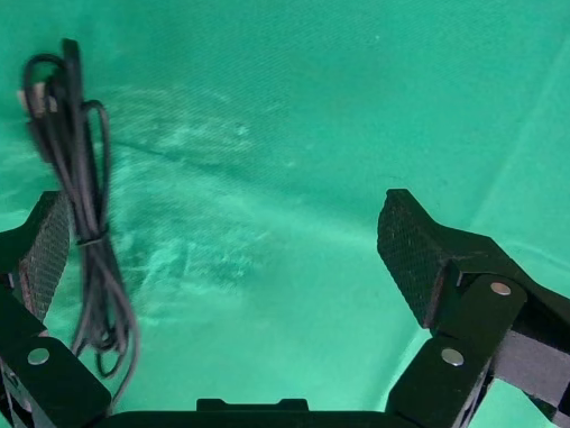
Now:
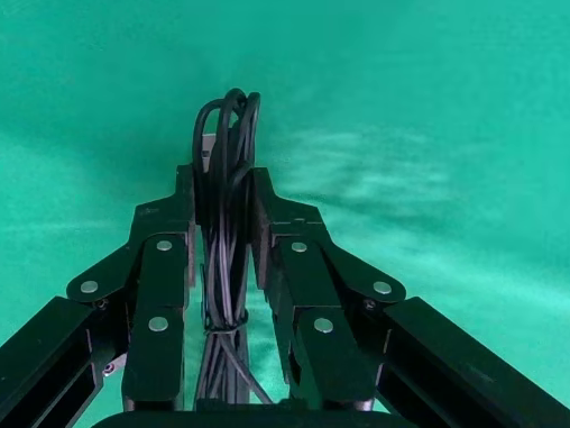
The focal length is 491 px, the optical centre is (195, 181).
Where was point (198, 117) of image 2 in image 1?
[24, 70]
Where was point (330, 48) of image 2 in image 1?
[140, 13]
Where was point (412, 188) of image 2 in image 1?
[218, 139]
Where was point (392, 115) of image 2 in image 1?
[198, 75]
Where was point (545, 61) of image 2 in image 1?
[333, 32]
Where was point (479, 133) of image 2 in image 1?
[276, 93]
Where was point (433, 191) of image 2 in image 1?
[237, 143]
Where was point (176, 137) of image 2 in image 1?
out of view
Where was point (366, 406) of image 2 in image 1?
on the gripper
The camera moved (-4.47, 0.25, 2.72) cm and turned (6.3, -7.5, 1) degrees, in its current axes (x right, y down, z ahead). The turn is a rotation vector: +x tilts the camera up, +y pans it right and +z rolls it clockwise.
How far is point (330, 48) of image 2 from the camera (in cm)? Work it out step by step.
Match in image 1: (140, 13)
Lens distortion: small
Without the rotation = (140, 13) rotated by (-6.3, 7.5, -1) degrees = (203, 73)
Shift in x = 203 - 330 = -127 px
Pixels from centre = 203 - 195 = 8 px
Depth = (focal length * move right - pixels from centre * move ahead) / shift = (491 * (-4.47) - 8 * 2.72) / (-127) = (-2194.77 - 21.76) / (-127) = -2216.53 / (-127) = 17.5 cm
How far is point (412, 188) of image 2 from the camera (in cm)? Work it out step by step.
Match in image 1: (218, 139)
Lens distortion: small
Without the rotation = (218, 139) rotated by (-6.3, 7.5, -1) degrees = (283, 192)
Shift in x = 283 - 412 = -129 px
Pixels from centre = 283 - 195 = 88 px
Depth = (focal length * move right - pixels from centre * move ahead) / shift = (491 * (-4.47) - 88 * 2.72) / (-129) = (-2194.77 - 239.36) / (-129) = -2434.13 / (-129) = 18.9 cm
